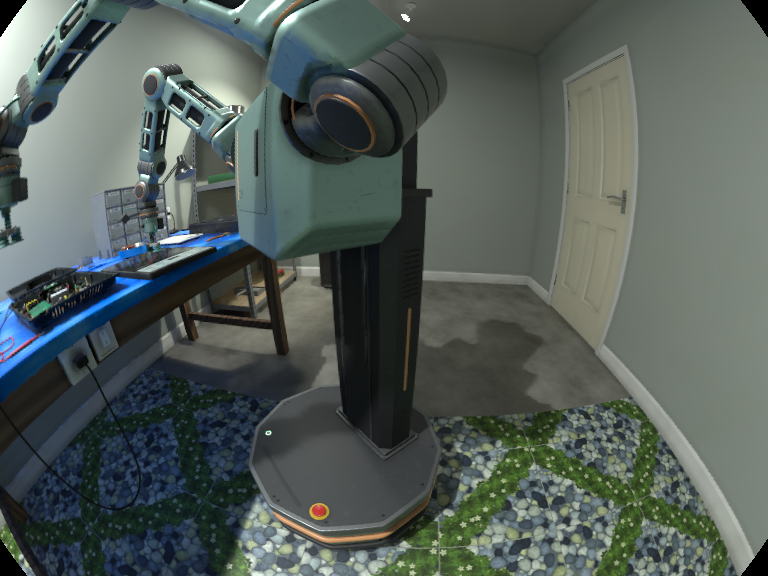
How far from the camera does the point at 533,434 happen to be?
3.115 feet

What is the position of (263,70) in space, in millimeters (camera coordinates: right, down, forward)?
(-1292, -2333, 2117)

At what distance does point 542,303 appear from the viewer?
2252 mm

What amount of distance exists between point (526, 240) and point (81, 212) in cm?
348.8

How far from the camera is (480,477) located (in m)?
0.79

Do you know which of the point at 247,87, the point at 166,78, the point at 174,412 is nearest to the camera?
the point at 166,78

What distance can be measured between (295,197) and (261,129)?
0.380 feet

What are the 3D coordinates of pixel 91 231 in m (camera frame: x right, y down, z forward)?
(-1.495, -0.289, 0.818)

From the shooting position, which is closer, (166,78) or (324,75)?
(324,75)

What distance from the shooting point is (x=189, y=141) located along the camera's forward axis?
4.792ft

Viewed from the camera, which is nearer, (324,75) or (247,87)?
(324,75)

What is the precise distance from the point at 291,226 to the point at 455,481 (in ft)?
3.18

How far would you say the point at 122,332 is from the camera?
45.8 cm

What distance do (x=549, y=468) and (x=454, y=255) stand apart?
217.9 cm

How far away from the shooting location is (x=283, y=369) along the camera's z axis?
1.40 metres

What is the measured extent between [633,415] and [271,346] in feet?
6.98

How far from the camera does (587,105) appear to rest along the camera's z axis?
1.34 m

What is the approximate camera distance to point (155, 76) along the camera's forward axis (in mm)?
352

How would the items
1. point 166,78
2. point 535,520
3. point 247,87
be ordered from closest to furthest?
point 166,78, point 535,520, point 247,87

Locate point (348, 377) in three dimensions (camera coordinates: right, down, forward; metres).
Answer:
(-0.093, 0.234, 0.692)

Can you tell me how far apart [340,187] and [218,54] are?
251.9cm

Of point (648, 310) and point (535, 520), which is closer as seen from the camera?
point (535, 520)

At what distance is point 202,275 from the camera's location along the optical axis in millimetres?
795
